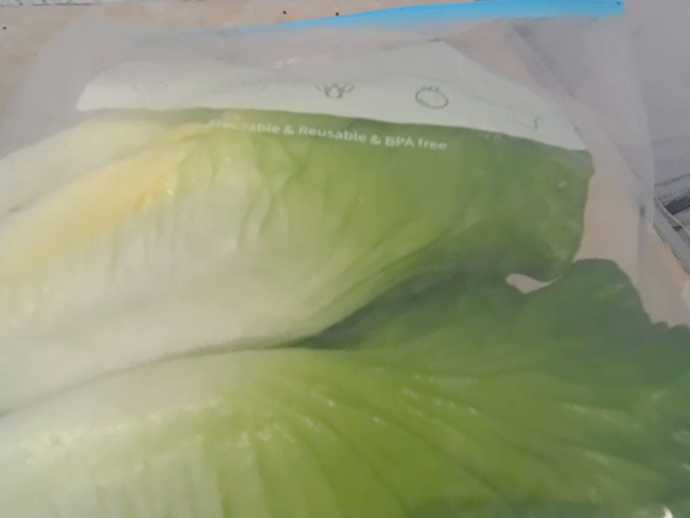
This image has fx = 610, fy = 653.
Operator: What distance separates the spot at (46,31) from the camera? (in cm)
Robot: The distance between the lens and the spot at (46,31) is 32.4 cm.
Operator: what depth is the spot at (327,162) at
(in cm)
Robot: From where the picture was taken, the spot at (327,162) is about 13.7 cm away.
Operator: From the spot at (299,438), how far is the spot at (327,162)? (in cm)
Robot: The distance from the spot at (299,438) to the spot at (327,162) is 6.0 cm.
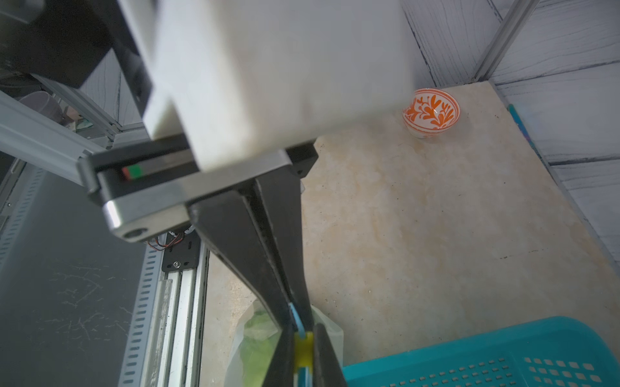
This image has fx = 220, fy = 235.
Operator: What distance separates the spot at (164,332) from the camera? (in cm)
Robot: The distance between the lens and the spot at (164,332) is 39.0 cm.
Operator: what depth is the spot at (445,353) at
(in cm)
Robot: From where the picture was taken, the spot at (445,353) is about 25.8 cm away.
Operator: From the spot at (80,283), how far is the spot at (164,286)? (in cm)
Robot: The distance from the spot at (80,283) to the spot at (164,286) is 19.6 cm.
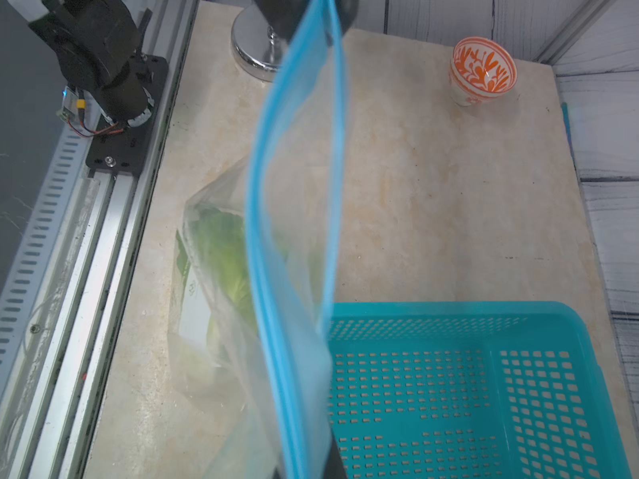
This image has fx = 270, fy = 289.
Operator: What distance separates the spot at (88,60) from the camera? (in cm)
Robot: The distance between the lens and the spot at (88,60) is 28.9 cm.
Operator: what depth is the spot at (292,454) at
(in cm)
Robot: From where the picture was taken, the spot at (292,454) is about 6.5 cm away.
Operator: From the spot at (336,361), how far is the spot at (443,454)? (in cm)
Robot: The distance from the spot at (336,361) to the spot at (443,454) is 16.0 cm.
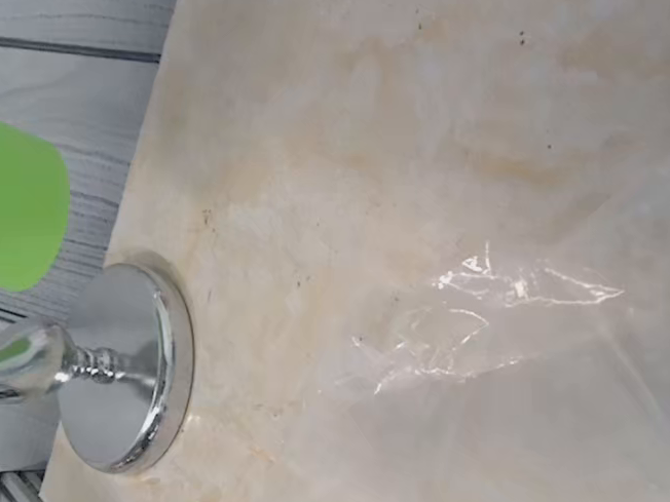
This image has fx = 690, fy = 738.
Operator: What distance separates the spot at (557,451) from the camera? (in cm)
Robot: The distance between the lens and the spot at (557,451) is 30.1 cm.
Operator: what depth is the spot at (522,287) at
(in cm)
Robot: From where the picture was taken, the spot at (522,287) is about 32.8 cm away.
Operator: From the spot at (557,451), how far is the spot at (276,349)? (in cm)
Robot: The distance from the spot at (557,451) to the spot at (276,349) is 18.0 cm.
